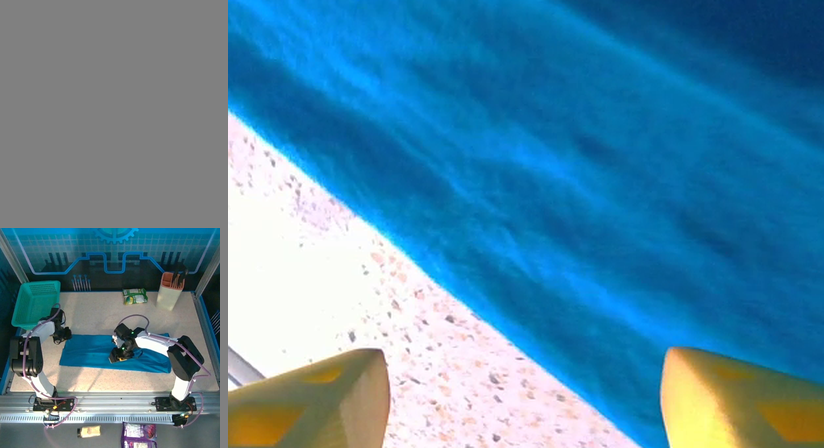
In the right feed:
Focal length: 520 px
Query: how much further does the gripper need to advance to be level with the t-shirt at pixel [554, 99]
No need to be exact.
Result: 0.04m
